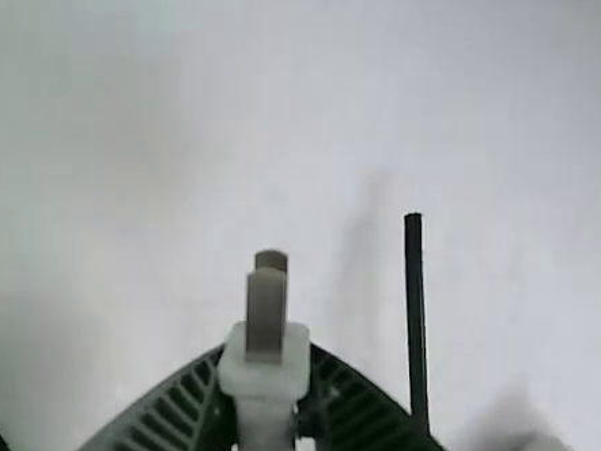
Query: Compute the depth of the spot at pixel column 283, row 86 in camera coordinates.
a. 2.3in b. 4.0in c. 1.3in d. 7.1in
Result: d
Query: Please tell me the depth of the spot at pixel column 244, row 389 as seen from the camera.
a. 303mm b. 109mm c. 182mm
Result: b
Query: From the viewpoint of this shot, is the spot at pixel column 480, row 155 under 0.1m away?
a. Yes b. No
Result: b
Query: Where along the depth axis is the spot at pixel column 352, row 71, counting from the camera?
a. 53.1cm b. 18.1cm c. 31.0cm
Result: b
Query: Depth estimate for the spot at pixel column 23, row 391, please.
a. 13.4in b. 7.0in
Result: b
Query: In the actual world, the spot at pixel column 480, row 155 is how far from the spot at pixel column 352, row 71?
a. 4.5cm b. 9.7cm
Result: a
